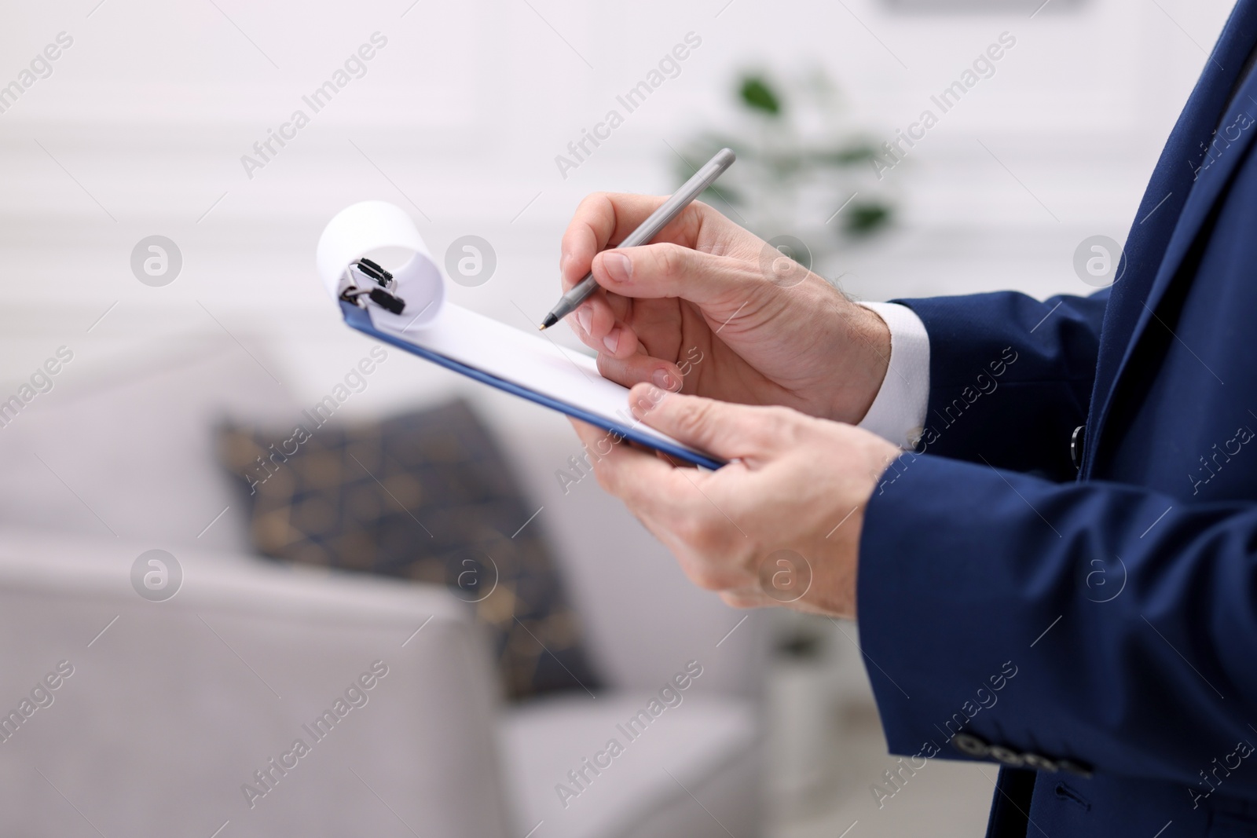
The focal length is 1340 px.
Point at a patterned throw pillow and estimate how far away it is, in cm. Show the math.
Pixel: (419, 525)
Endpoints: (223, 427), (596, 680)
Size in the image = √((596 - 223)² + (680 - 427)²) = 451 px
Actual size ≈ 46.4 cm
Distance from the camera = focal length × actual size / size in the image = 1340 × 46.4 / 451 = 137.9 cm
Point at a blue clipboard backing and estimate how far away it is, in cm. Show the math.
Pixel: (532, 395)
Endpoints: (343, 312), (716, 466)
Size in the image = √((716 - 343)² + (466 - 312)²) = 404 px
Actual size ≈ 21.1 cm
Distance from the camera = focal length × actual size / size in the image = 1340 × 21.1 / 404 = 70.0 cm
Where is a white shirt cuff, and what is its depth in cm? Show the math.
Pixel: (902, 378)
Endpoints: (899, 446), (904, 305)
Size in the image = √((904 - 899)² + (446 - 305)²) = 141 px
Actual size ≈ 9.2 cm
Distance from the camera = focal length × actual size / size in the image = 1340 × 9.2 / 141 = 87.4 cm
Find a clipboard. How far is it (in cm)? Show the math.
Pixel: (463, 329)
Endpoints: (320, 239), (712, 469)
Size in the image = √((712 - 320)² + (469 - 239)²) = 454 px
Actual size ≈ 24.3 cm
Distance from the camera = focal length × actual size / size in the image = 1340 × 24.3 / 454 = 71.7 cm
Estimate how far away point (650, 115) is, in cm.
187.1
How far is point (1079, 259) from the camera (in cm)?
186.3
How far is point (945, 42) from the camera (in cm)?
181.6
